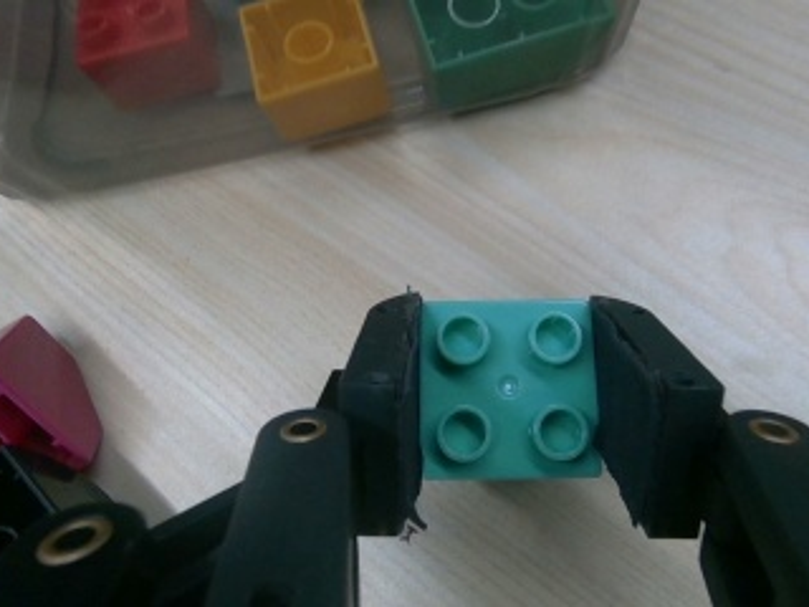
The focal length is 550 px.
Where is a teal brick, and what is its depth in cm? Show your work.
Pixel: (506, 360)
Opposite edges: (510, 302), (510, 479)
Apparent size = 479 - 302 = 177 px
Real size ~ 3.0 cm
Distance from the camera = focal length * real size / apparent size = 550 * 3.0 / 177 = 9.3 cm
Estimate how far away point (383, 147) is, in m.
0.160
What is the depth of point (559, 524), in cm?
12.0
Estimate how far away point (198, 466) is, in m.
0.131
